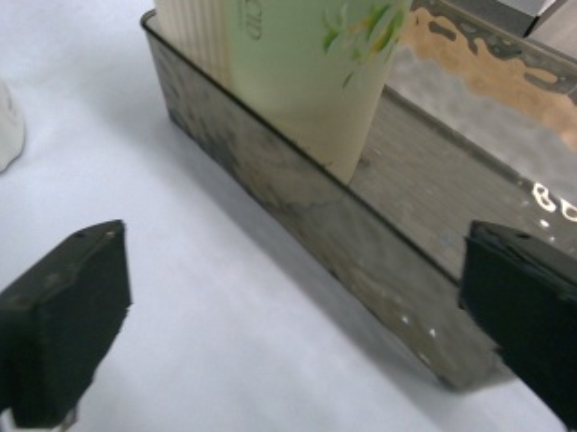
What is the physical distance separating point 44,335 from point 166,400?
0.485 feet

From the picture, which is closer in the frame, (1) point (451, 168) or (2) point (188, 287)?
(2) point (188, 287)

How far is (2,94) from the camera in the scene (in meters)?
0.24

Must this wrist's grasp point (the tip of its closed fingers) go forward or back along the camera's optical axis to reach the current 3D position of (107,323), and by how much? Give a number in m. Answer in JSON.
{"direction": "back", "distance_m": 0.034}

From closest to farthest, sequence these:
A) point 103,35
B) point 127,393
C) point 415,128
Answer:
1. point 127,393
2. point 415,128
3. point 103,35

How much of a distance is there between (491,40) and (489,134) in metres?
0.06

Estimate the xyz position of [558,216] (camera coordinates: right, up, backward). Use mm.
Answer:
(167, -1, -256)

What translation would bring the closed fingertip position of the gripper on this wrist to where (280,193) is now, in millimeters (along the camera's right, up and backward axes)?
(-5, 19, -102)

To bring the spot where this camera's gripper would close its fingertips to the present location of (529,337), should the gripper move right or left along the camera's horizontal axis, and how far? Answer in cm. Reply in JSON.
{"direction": "right", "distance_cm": 4.3}

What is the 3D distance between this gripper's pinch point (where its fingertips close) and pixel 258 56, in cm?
8.9

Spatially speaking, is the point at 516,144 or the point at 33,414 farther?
the point at 516,144

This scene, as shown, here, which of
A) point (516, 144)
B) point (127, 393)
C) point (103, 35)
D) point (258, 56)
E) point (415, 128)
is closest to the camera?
point (258, 56)

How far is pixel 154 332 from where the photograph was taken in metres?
0.20

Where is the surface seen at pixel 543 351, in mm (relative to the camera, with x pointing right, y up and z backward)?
(44, -24, -72)

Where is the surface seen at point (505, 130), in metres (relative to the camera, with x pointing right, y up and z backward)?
(0.139, 0.055, -0.263)

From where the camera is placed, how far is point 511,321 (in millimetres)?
78

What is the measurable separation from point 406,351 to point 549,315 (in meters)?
0.15

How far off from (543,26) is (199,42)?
5.638ft

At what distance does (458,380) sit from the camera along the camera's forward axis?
0.19 meters

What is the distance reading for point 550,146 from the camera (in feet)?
0.82

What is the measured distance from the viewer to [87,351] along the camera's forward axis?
71 millimetres

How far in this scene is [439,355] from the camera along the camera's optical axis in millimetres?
185

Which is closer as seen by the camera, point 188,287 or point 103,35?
point 188,287

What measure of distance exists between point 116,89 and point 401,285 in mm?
256

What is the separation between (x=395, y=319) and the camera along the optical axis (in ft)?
0.65

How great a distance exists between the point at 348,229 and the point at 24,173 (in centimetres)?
21.9

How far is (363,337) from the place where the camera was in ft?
0.69
